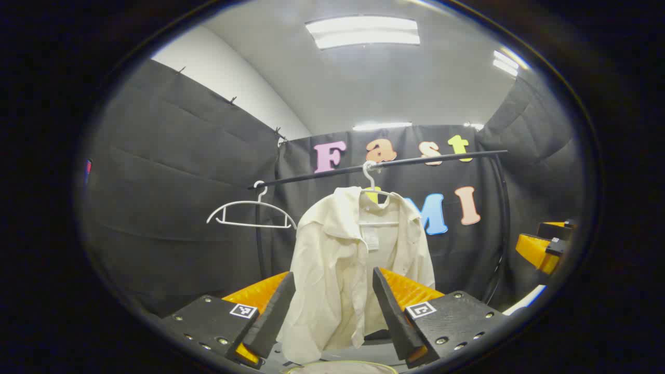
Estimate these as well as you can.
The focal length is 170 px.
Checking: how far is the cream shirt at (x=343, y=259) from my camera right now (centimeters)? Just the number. 37.7
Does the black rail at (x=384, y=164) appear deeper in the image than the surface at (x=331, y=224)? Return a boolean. True
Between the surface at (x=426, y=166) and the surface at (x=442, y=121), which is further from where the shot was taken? surface at (x=442, y=121)
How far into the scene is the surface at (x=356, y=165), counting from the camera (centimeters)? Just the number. 133.6
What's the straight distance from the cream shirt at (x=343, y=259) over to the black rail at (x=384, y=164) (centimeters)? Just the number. 34.6
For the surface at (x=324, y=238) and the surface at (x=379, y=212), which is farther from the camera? surface at (x=379, y=212)
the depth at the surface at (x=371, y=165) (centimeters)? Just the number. 51.0
